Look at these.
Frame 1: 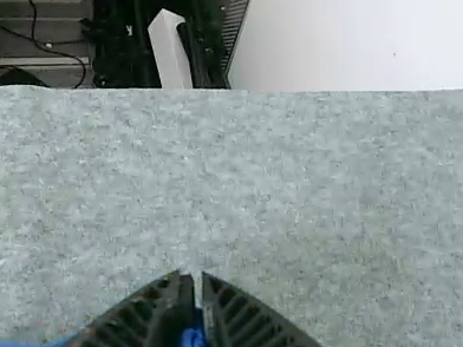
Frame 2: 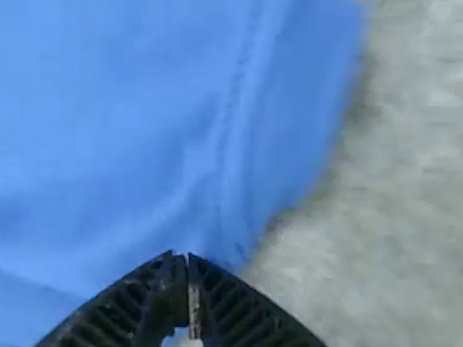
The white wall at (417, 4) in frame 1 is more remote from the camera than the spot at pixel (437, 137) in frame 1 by 0.140 meters.
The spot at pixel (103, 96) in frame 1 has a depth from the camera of 0.360 meters.
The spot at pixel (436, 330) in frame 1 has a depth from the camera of 0.320 meters.
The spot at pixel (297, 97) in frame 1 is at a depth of 0.392 meters.
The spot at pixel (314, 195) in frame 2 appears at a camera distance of 0.152 meters.
